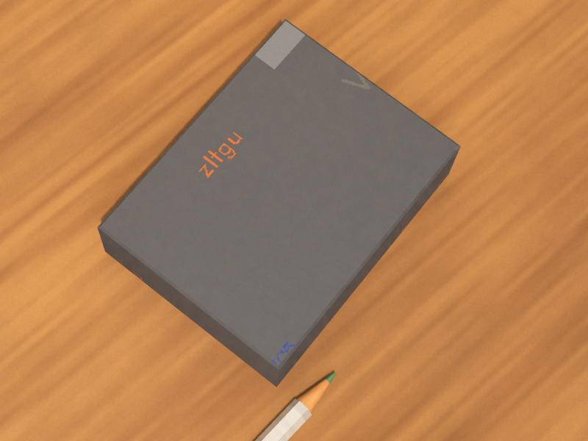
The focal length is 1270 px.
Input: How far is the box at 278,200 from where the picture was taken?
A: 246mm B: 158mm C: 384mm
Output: C: 384mm
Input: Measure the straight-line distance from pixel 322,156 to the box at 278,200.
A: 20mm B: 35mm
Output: A: 20mm
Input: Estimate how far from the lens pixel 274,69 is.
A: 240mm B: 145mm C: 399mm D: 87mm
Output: C: 399mm
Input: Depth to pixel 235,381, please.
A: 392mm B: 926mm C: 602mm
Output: A: 392mm
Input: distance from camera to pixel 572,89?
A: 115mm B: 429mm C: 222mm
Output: B: 429mm
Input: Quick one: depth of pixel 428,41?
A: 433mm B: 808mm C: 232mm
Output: A: 433mm
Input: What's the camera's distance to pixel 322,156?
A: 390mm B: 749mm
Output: A: 390mm
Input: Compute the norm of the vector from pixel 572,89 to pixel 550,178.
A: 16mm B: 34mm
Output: B: 34mm
